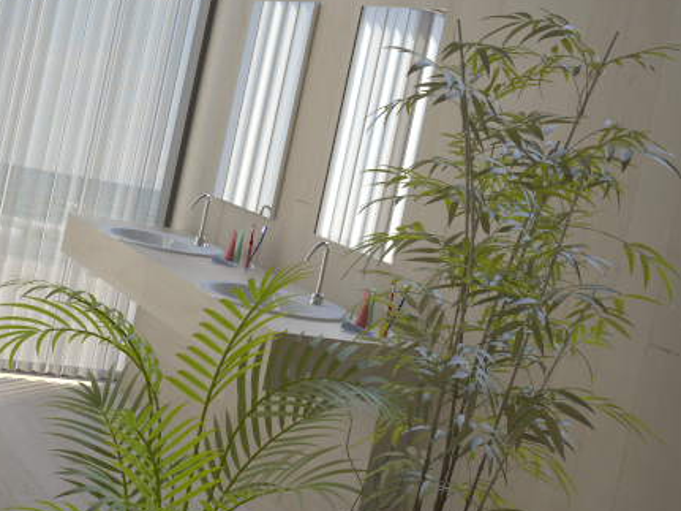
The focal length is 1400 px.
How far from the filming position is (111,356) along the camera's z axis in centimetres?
656

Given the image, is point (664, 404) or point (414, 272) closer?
point (664, 404)

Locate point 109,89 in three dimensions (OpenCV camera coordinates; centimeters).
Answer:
(-104, -75, 636)

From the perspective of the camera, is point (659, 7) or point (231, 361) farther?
point (659, 7)

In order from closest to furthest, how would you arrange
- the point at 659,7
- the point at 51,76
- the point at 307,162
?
1. the point at 659,7
2. the point at 307,162
3. the point at 51,76

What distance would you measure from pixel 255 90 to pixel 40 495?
6.48 feet

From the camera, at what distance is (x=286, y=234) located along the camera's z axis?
544 centimetres

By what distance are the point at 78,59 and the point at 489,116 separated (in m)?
3.43

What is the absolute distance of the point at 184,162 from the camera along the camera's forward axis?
6.62 meters

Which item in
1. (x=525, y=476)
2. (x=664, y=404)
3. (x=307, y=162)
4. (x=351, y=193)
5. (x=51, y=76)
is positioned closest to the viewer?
(x=664, y=404)

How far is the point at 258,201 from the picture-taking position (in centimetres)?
569

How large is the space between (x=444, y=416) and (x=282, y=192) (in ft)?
5.30

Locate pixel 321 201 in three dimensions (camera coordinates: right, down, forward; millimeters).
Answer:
(-69, -201, 5215)

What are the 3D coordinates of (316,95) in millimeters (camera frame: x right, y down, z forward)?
(-90, -616, 5386)

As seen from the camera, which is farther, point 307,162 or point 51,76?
point 51,76

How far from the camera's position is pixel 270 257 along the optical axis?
554 centimetres

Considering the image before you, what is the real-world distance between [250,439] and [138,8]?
2223 millimetres

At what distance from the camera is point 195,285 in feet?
15.5

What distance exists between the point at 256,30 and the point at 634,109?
2709 millimetres

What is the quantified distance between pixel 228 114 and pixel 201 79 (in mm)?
455

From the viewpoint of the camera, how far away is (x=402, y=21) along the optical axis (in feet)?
15.9

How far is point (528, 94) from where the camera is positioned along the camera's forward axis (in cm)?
405

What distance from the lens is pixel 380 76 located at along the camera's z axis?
16.2ft
